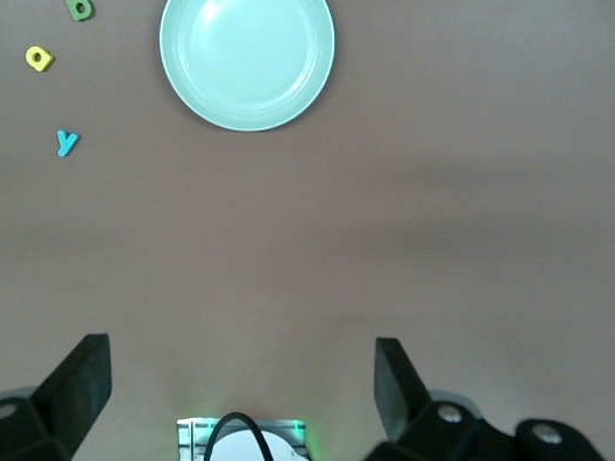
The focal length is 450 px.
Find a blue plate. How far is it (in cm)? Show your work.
Pixel: (246, 27)
Edge pixels: (160, 40), (333, 40)
Apparent span = 333 − 160 = 173 px
Physical span ≈ 19.8 cm
Distance from the camera = focal length × physical span / apparent span = 450 × 19.8 / 173 = 51.5 cm
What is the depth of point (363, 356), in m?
0.658
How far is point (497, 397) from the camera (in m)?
0.683
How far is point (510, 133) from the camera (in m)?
0.569
